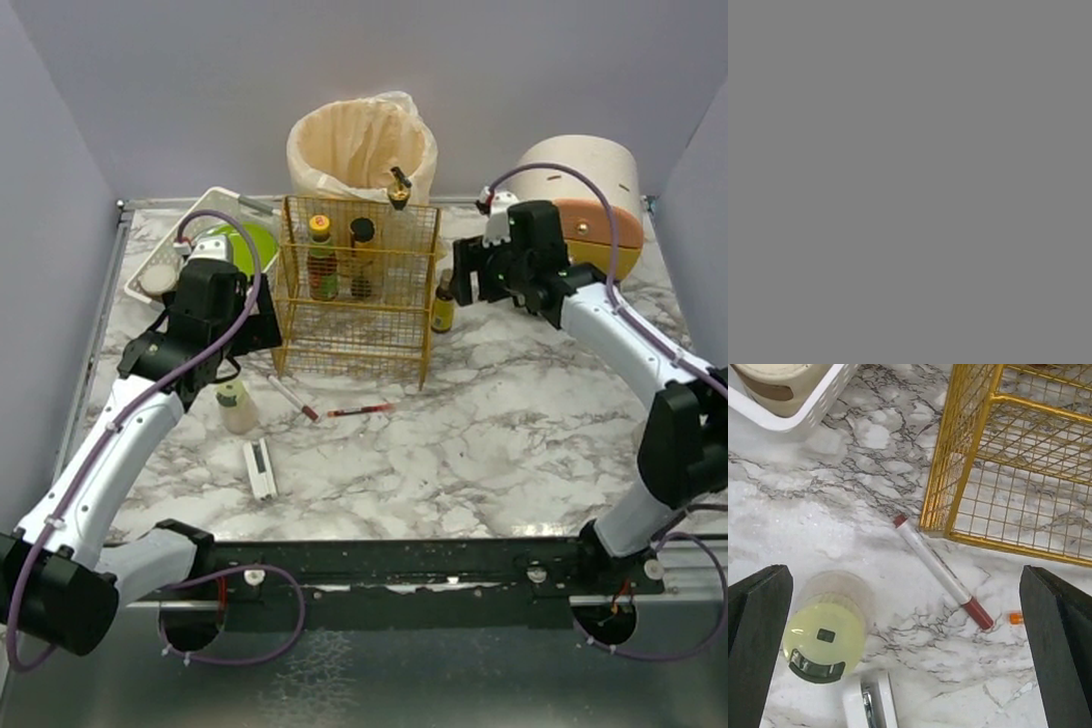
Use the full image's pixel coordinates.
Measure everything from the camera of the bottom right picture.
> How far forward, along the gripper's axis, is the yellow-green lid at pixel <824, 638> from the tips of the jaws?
That'd be 1.8 cm.
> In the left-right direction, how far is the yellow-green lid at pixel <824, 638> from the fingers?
From here, 5.0 cm to the left.
